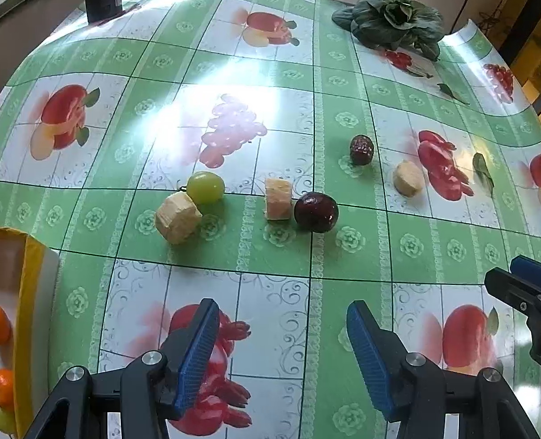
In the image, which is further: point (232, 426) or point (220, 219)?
point (220, 219)

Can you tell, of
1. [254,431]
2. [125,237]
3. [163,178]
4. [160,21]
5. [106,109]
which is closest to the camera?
[254,431]

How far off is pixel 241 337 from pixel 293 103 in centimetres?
21.6

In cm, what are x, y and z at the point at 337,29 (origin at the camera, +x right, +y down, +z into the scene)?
(10.1, -30.1, 34.8)

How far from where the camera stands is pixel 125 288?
0.171 m

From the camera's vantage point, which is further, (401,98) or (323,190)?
(401,98)

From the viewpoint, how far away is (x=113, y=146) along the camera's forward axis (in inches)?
8.85

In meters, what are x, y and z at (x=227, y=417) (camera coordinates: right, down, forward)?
(-0.028, 0.123, 0.137)

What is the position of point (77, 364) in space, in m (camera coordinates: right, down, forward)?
(-0.143, 0.101, 0.142)

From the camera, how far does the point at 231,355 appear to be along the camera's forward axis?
0.157 m

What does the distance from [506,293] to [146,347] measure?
0.236 m

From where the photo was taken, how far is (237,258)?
185 millimetres

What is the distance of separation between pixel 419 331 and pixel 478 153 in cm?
23.2

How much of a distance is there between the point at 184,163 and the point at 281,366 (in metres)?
0.171

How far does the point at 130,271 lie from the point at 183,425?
0.368 feet

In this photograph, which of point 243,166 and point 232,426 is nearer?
point 232,426

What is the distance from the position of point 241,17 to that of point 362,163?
0.282m

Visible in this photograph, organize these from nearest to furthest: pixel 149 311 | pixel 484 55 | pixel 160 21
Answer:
pixel 149 311 → pixel 160 21 → pixel 484 55

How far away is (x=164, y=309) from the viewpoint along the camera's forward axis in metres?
0.167

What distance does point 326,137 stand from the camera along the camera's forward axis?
0.779 feet

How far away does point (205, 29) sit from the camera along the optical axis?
0.942 feet

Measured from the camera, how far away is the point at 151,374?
65 mm

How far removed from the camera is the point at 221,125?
0.778 ft
